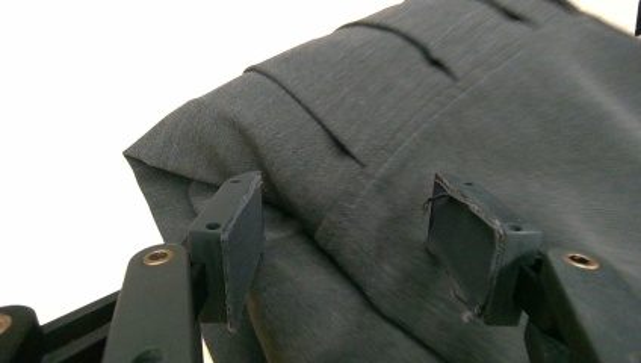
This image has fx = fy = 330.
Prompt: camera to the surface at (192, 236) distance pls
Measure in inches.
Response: 2.9

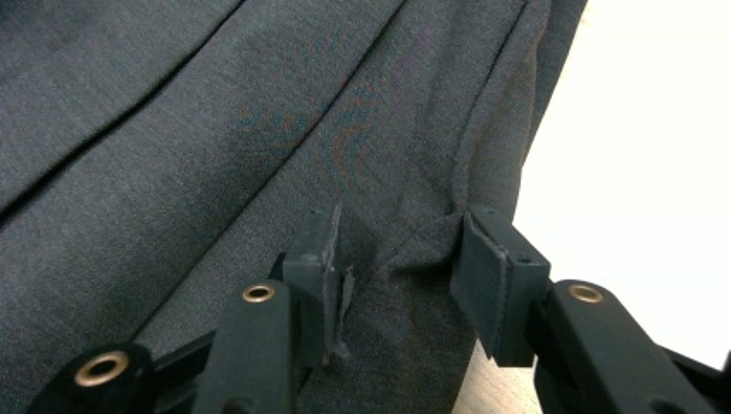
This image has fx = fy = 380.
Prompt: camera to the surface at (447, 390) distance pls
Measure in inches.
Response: 3.7

